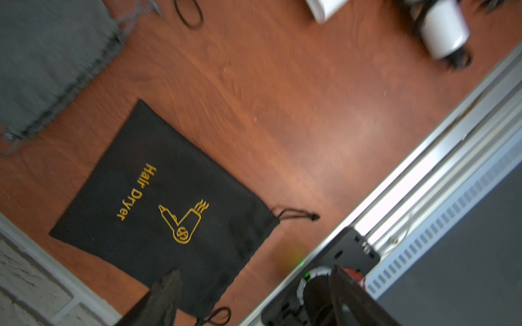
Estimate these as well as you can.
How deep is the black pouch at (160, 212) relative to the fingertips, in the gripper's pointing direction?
5.8 inches
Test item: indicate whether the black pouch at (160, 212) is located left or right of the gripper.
Left
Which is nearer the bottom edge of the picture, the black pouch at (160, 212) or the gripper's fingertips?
The gripper's fingertips
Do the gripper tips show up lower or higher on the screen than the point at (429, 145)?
Lower
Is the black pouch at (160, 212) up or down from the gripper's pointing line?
Down
